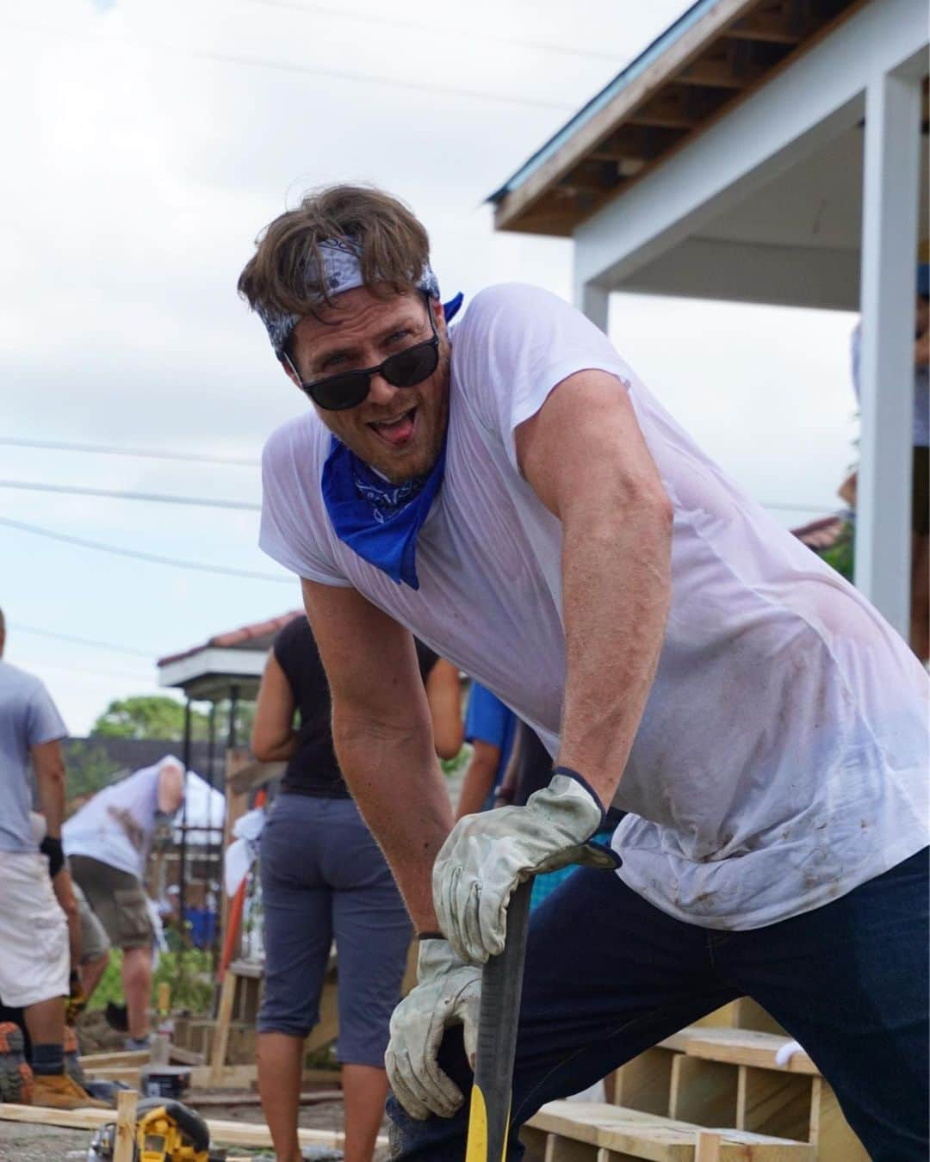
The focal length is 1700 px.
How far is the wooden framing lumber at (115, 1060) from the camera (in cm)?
876.6
